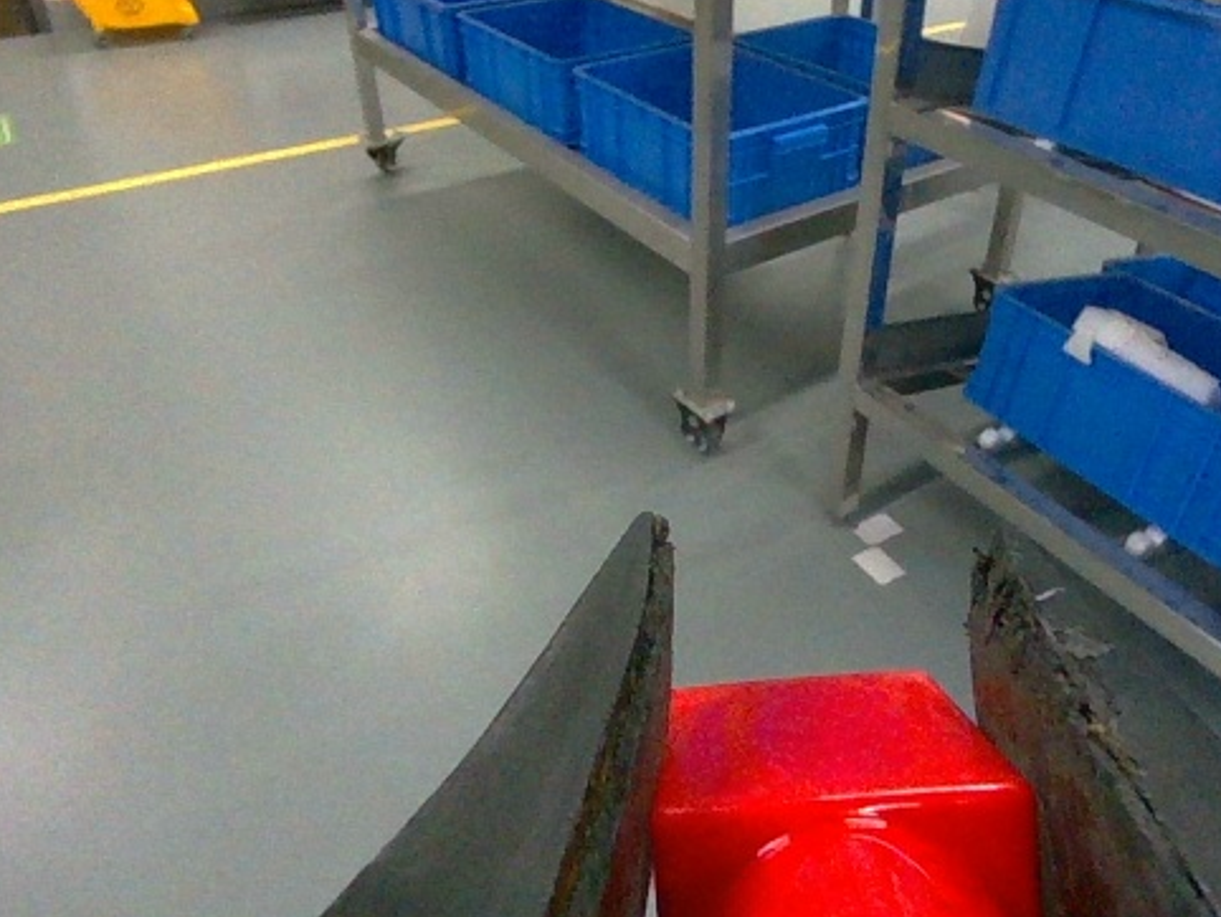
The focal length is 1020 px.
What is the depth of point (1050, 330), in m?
1.285
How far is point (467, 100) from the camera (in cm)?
207.8
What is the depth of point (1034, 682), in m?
0.081
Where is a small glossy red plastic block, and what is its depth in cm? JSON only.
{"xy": [844, 794], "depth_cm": 8.3}
